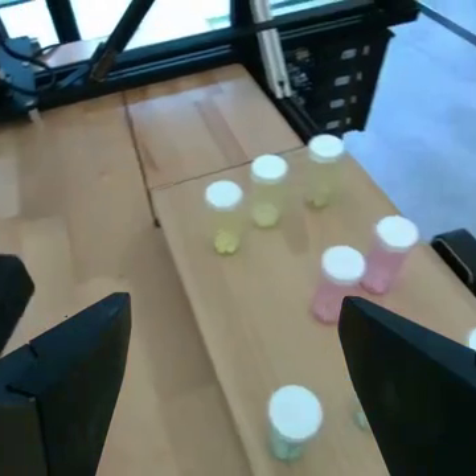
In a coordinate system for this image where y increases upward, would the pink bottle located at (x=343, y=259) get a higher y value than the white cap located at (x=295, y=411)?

Yes.

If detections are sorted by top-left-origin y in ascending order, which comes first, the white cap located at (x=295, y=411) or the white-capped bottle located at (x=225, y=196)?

The white-capped bottle.

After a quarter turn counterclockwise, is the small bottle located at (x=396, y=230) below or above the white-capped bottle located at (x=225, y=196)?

Above.

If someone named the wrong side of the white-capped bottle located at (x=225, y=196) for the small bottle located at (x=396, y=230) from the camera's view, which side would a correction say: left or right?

Right.

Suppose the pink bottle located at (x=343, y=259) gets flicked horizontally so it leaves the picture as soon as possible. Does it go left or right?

Right.

